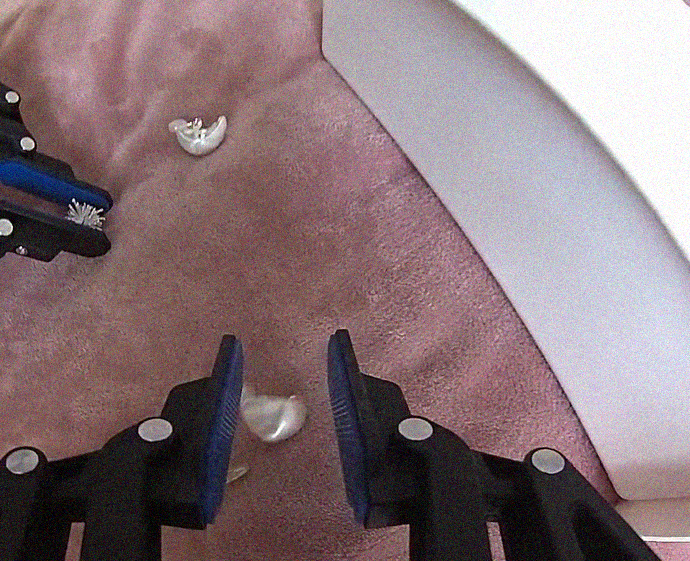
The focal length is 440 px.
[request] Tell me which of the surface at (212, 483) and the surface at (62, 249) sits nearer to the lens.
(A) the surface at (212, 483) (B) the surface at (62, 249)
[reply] A
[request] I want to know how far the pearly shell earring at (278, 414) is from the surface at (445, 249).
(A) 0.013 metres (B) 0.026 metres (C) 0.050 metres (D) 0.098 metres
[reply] D
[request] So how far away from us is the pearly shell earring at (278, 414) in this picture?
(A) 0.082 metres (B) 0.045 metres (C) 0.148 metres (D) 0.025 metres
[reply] C
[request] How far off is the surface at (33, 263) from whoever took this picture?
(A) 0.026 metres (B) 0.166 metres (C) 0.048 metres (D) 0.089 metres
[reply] B
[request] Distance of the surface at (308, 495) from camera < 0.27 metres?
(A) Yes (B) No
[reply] A
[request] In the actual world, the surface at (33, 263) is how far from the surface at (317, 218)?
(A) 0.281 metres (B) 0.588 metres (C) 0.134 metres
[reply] C
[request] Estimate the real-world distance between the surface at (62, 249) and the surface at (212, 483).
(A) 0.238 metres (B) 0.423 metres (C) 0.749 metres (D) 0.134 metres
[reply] D
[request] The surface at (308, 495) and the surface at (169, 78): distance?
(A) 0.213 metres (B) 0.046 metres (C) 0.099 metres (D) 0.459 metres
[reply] A
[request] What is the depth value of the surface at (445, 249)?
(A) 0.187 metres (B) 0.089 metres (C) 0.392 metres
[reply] A
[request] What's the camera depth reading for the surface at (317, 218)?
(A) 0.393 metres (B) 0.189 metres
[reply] B
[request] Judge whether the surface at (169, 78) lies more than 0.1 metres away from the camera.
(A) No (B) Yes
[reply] B
